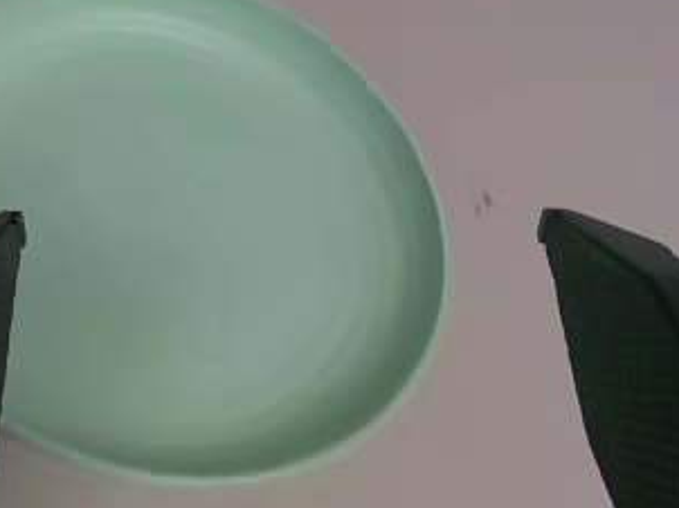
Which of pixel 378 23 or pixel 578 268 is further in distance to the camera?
pixel 378 23

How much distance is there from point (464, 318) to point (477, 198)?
54 mm

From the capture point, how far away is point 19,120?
28.8cm

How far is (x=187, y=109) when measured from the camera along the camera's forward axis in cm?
31.7

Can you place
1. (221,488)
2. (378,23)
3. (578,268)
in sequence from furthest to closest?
(378,23) > (221,488) > (578,268)

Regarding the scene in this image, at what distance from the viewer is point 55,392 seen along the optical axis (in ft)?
0.847

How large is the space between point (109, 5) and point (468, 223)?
0.160 metres

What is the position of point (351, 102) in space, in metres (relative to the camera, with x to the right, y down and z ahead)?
(0.004, -0.058, 0.338)

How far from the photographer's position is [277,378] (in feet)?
0.944

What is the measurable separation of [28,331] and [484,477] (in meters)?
0.154

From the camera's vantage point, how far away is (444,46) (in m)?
0.393

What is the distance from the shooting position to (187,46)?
1.069ft

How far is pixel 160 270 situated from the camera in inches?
11.35

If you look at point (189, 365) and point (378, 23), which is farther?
point (378, 23)

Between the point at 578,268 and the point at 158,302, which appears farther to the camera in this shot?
the point at 158,302

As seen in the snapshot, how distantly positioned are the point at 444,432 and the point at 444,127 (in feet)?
0.425

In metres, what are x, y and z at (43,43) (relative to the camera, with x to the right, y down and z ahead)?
(-0.105, -0.075, 0.301)

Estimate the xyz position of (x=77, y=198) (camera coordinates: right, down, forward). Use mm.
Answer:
(-87, -18, 286)

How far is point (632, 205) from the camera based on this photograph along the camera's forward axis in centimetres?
38.8

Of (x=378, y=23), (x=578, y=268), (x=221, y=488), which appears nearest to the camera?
(x=578, y=268)

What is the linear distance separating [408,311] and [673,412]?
0.214m

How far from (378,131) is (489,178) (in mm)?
56

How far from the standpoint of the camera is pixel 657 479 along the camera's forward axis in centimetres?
10.0
